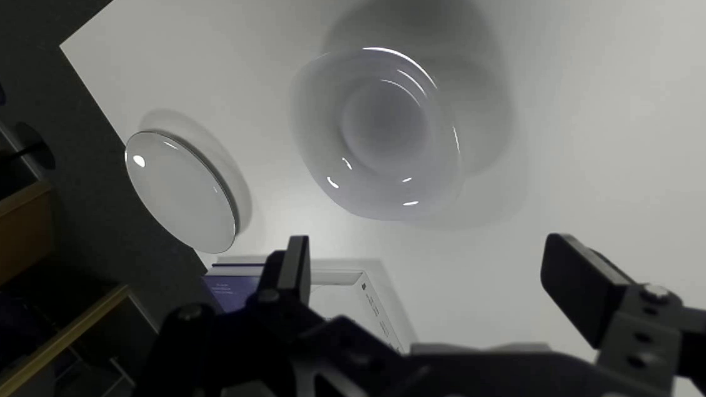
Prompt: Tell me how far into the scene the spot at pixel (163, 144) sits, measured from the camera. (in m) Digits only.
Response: 0.72

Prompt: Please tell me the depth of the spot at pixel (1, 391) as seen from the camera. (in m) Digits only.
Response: 2.67

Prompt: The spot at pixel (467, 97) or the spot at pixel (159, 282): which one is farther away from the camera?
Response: spot at pixel (159, 282)

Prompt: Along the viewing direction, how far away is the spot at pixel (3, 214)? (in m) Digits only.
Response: 2.84

